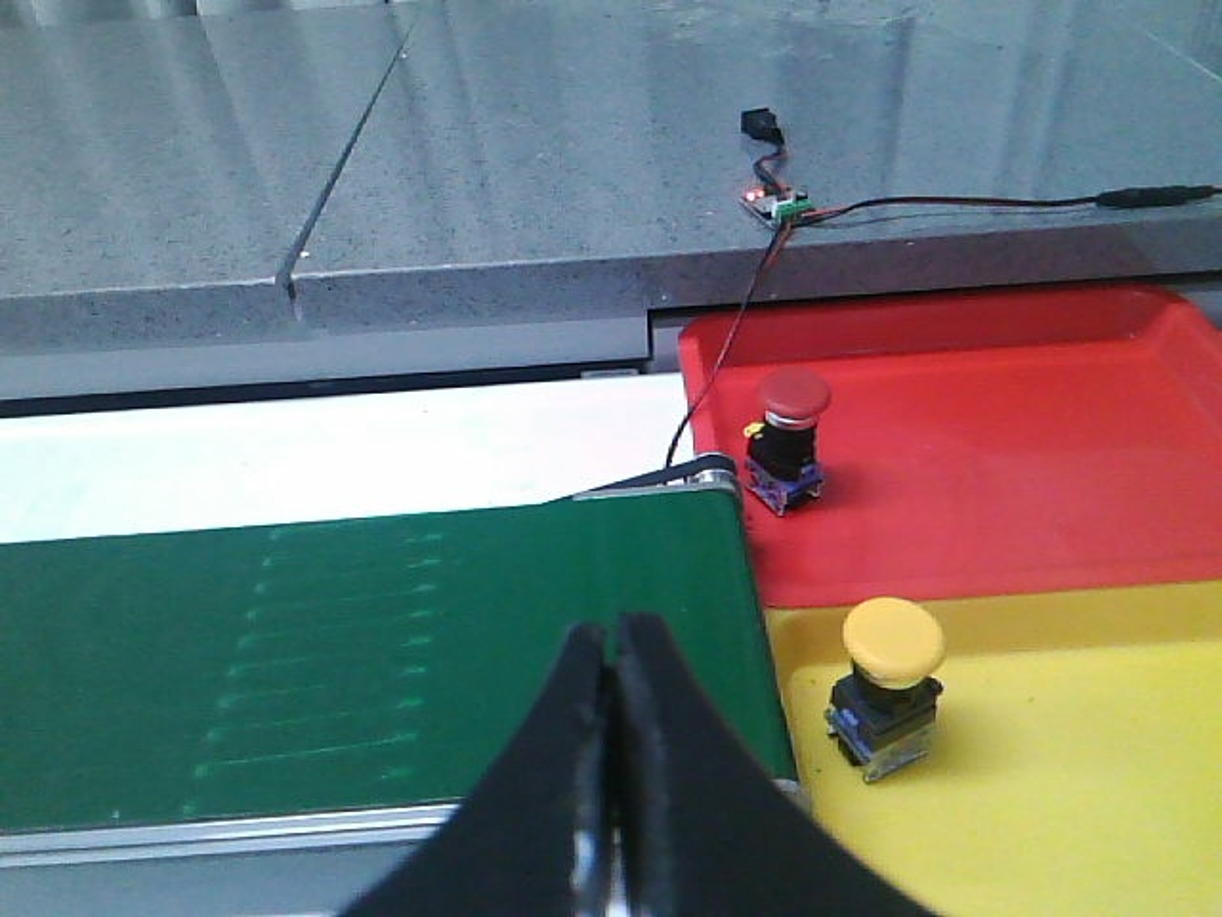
<question>Is the breadth of the yellow button smaller than 2 centimeters?
(1) Yes
(2) No</question>
<answer>2</answer>
<question>Where along the depth axis is the red tray @ (1020, 440), counting from the camera?
(1) 54.9 centimeters
(2) 115.7 centimeters</question>
<answer>1</answer>
